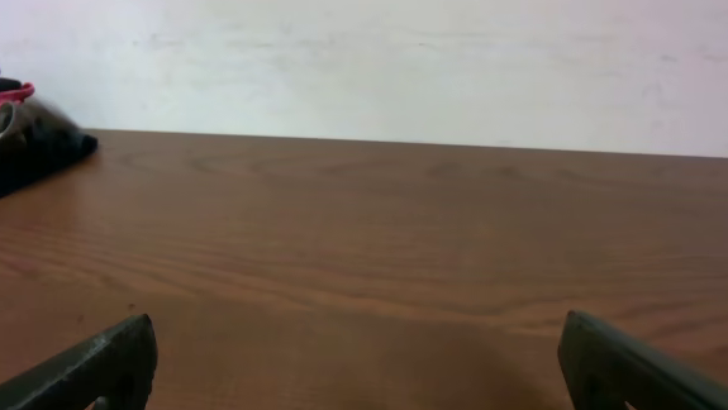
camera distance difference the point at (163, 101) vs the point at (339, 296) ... 12in
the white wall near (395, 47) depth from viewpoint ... 22in
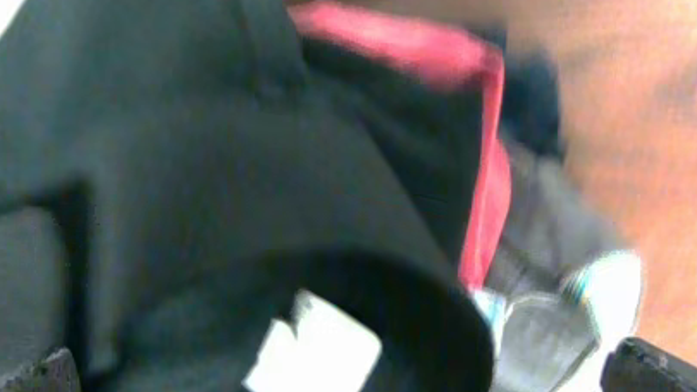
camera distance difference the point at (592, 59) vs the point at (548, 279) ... 4in
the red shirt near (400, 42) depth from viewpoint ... 9in
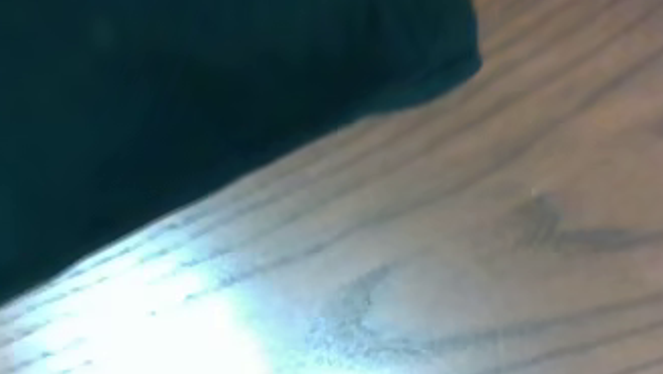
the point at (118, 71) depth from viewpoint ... 8in
